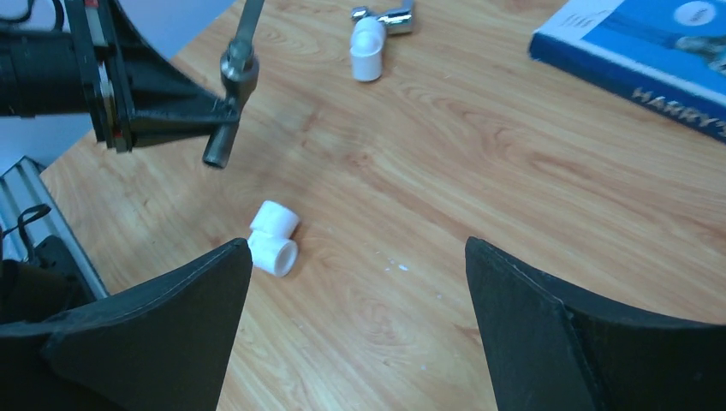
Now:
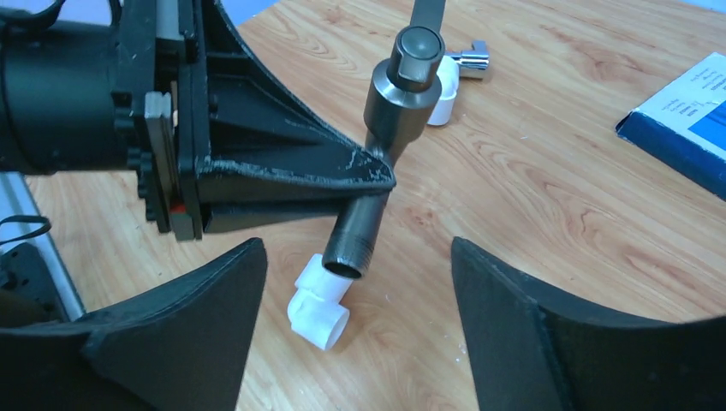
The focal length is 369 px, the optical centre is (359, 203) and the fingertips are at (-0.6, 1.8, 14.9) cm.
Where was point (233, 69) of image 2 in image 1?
[138, 54]
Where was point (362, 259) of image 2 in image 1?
[222, 156]
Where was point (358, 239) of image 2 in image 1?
[219, 147]
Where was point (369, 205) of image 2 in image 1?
[226, 129]
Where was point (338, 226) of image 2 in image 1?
[210, 142]
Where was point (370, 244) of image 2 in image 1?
[227, 151]
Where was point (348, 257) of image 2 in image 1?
[214, 156]
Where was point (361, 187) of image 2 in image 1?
[220, 121]
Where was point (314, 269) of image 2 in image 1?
[263, 212]
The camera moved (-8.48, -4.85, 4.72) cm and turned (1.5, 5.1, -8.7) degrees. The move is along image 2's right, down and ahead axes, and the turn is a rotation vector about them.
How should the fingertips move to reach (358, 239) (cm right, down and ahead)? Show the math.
Same point in image 1: (219, 147)
Lens distortion: small
Without the rotation = (219, 147) rotated by (-1.5, -5.1, 8.7) degrees = (191, 131)
Disparity in x = 191 − 358 = -167 px
Pixels from centre = 191 − 359 = -168 px
Depth = (focal length × move right − pixels from centre × move ahead) ÷ disparity = (369 × (-8.48) − (-168) × 4.72) ÷ (-167) = (-3129.12 − (-792.96)) ÷ (-167) = -2336.16 ÷ (-167) = 14.0 cm
Right of the camera = (x − centre x) × depth ÷ focal length = (358 − 359) × 14.0 ÷ 369 = 0.0 cm
Down from the camera = (y − centre y) × depth ÷ focal length = (239 − 203) × 14.0 ÷ 369 = 1.4 cm
From the fingertips = (right, down, depth) − fingertips = (0.0, 1.4, 14.0) − (-0.6, 1.8, 14.9) = (0.6, -0.4, -0.9) cm
Between the fingers? yes
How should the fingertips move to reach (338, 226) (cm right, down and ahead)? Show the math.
Same point in image 1: (210, 142)
Lens distortion: small
Without the rotation = (210, 142) rotated by (-1.5, -5.1, 8.7) degrees = (182, 125)
Disparity in x = 182 − 338 = -156 px
Pixels from centre = 182 − 359 = -177 px
Depth = (focal length × move right − pixels from centre × move ahead) ÷ disparity = (369 × (-8.48) − (-177) × 4.72) ÷ (-156) = (-3129.12 − (-835.44)) ÷ (-156) = -2293.68 ÷ (-156) = 14.7 cm
Right of the camera = (x − centre x) × depth ÷ focal length = (338 − 359) × 14.7 ÷ 369 = -0.8 cm
Down from the camera = (y − centre y) × depth ÷ focal length = (226 − 203) × 14.7 ÷ 369 = 0.9 cm
From the fingertips = (right, down, depth) − fingertips = (-0.8, 0.9, 14.7) − (-0.6, 1.8, 14.9) = (-0.2, -0.9, -0.2) cm
Between the fingers? maybe
